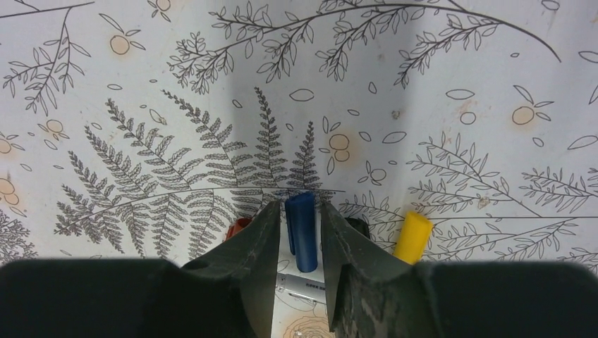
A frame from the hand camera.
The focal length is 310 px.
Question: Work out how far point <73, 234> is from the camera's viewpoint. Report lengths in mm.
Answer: Around 172 mm

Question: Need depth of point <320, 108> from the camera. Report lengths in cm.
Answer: Around 13.5 cm

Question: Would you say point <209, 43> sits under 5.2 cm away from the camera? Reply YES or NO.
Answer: NO

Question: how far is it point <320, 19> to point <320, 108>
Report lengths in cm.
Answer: Around 3.6 cm

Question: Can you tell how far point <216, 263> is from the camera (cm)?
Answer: Around 7.5 cm

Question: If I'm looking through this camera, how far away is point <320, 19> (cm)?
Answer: Around 12.2 cm

